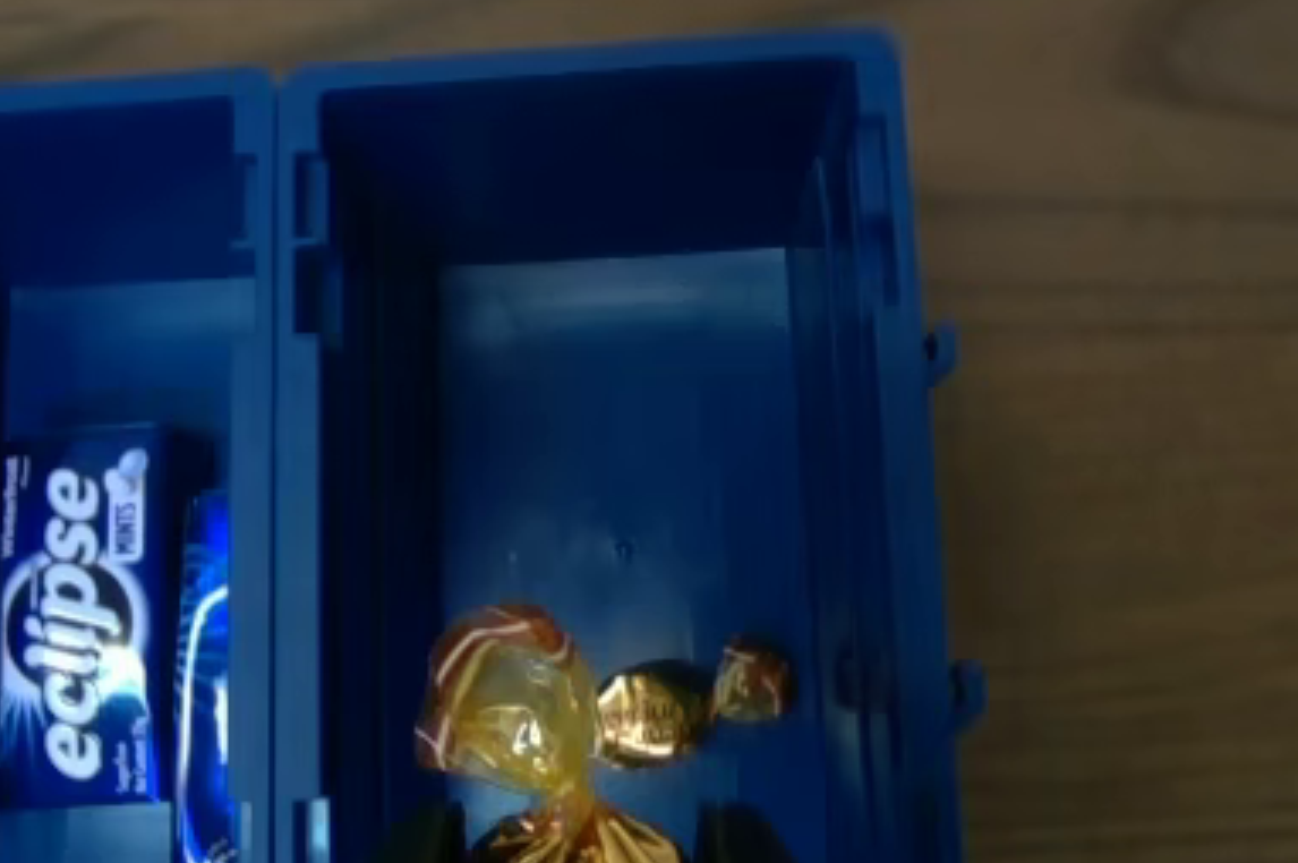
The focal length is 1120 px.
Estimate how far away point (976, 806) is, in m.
0.240
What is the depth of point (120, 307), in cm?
25.8
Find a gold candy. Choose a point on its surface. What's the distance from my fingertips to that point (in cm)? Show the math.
Where the fingertips would meet: at (606, 808), depth ≈ 9.9 cm
Gold candy: at (657, 715), depth ≈ 22.3 cm
Forward = object depth − fingertip depth = 22.3 − 9.9 = 12.4 cm
Right of the fingertips ≈ 1.1 cm
Down from the fingertips ≈ 1.9 cm
Distance = √(forward² + right² + down²) = √(12.4² + 1.1² + 1.9²) = 12.6 cm
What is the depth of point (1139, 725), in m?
0.241
